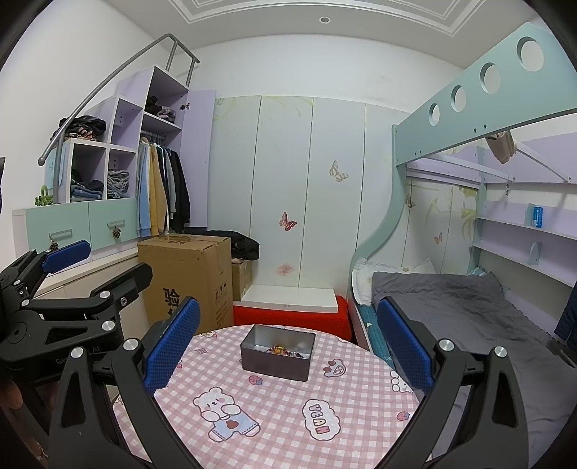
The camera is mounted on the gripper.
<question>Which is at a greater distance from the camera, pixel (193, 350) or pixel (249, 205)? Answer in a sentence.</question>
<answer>Of pixel (193, 350) and pixel (249, 205), the more remote from the camera is pixel (249, 205).</answer>
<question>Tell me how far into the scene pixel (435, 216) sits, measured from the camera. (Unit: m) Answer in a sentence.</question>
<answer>The distance between the lens and pixel (435, 216) is 1.45m.</answer>
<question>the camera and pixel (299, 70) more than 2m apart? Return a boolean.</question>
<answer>false</answer>
